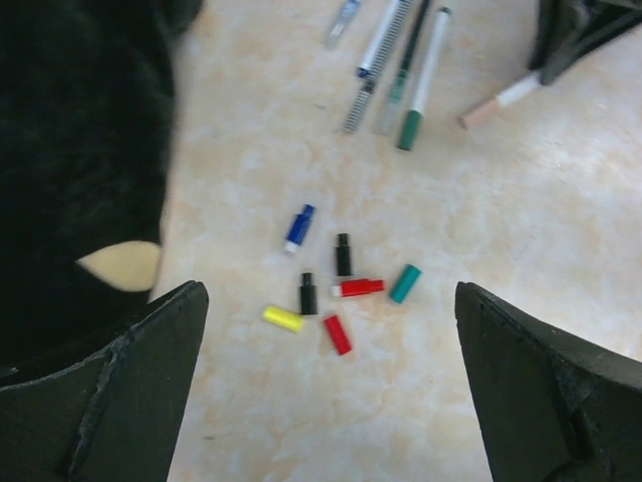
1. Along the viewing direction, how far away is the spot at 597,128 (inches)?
Estimated at 12.8 in.
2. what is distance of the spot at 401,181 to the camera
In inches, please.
Approximately 13.7 in.
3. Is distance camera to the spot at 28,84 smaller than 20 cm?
No
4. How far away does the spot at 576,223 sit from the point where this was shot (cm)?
About 32.0 cm.
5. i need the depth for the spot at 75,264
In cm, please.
30.6 cm, roughly.
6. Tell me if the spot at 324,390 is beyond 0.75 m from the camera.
No
